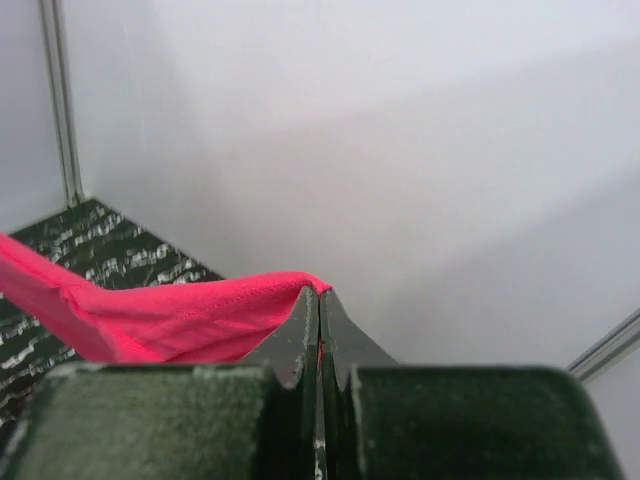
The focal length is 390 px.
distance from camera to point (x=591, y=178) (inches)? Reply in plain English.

The estimated depth of point (x=591, y=178) from the camera is 21.3in.

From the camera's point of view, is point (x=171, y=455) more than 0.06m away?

no

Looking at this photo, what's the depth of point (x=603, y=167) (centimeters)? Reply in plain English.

The range from the camera to point (x=603, y=167) is 52.9cm.

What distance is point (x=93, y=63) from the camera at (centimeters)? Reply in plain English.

From the lens, point (x=93, y=63) is about 81.4cm away.

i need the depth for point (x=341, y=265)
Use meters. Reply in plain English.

Relative to the camera, point (x=341, y=265) sits at a depth of 0.807m.

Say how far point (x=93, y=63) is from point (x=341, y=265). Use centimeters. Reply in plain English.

The segment joining point (x=93, y=63) and point (x=341, y=265) has a length of 67.1cm.

